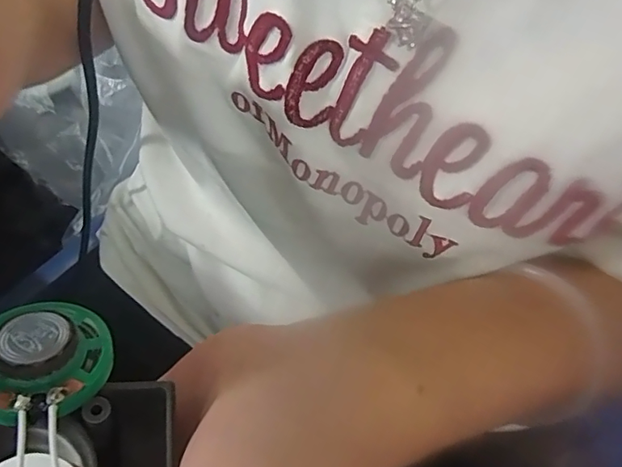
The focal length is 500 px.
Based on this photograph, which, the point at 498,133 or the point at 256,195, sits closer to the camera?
the point at 498,133

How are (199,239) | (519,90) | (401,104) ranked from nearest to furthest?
(519,90) → (401,104) → (199,239)

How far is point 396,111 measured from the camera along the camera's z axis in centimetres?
17.3

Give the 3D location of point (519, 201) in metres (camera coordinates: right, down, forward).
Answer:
(0.065, -0.010, 0.163)

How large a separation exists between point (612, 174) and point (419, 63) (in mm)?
65

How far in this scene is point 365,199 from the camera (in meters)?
0.194

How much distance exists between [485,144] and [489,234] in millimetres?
32

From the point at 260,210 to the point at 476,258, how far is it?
0.100 meters

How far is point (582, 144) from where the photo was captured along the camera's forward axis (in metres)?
0.146

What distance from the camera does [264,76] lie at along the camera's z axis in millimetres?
176

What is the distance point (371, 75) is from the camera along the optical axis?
170 millimetres

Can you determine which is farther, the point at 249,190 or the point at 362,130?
the point at 249,190

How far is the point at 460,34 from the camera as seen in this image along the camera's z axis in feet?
0.510

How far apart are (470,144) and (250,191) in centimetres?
10.6

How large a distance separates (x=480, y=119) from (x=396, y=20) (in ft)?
0.130

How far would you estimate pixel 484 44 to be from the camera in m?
0.153

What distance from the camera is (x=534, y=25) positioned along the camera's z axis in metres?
0.143

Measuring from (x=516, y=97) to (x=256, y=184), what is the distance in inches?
4.55

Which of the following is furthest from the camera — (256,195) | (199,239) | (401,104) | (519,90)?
(199,239)

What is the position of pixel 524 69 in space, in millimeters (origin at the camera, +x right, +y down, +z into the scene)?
(59, -46, 148)

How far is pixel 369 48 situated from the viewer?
167 mm

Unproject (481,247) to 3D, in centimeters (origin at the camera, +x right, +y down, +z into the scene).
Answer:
(5.9, 0.5, 18.1)
